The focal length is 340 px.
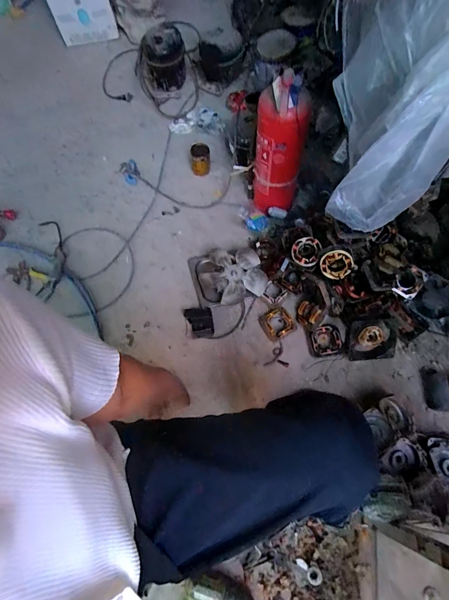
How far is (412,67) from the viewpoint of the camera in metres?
0.468

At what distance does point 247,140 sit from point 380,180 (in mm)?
698

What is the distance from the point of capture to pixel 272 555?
738 millimetres

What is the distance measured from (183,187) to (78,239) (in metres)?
0.392

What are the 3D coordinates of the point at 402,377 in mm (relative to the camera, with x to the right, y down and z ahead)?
(480, 207, 909)

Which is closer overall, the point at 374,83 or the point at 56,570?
the point at 56,570

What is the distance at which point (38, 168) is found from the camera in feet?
4.156

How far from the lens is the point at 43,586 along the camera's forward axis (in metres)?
0.201

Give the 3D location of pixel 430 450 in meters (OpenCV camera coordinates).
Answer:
(0.462, 0.337, 0.758)

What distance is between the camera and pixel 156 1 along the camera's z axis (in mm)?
1393

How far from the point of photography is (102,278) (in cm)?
101.8

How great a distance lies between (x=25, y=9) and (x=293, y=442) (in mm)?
2191

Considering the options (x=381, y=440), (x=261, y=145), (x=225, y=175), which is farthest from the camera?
(x=225, y=175)

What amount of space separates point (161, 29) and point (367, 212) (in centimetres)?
121.0

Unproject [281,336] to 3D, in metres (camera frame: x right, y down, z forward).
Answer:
(0.157, 0.100, 0.931)

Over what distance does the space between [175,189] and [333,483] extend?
1038 mm

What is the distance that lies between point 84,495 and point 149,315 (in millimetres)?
723

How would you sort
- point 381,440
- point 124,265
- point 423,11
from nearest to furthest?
point 423,11 → point 381,440 → point 124,265

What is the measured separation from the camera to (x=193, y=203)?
3.729ft

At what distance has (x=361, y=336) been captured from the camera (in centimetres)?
87.7

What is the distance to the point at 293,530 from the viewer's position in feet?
2.499

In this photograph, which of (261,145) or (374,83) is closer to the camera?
(374,83)

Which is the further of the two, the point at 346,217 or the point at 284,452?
the point at 346,217
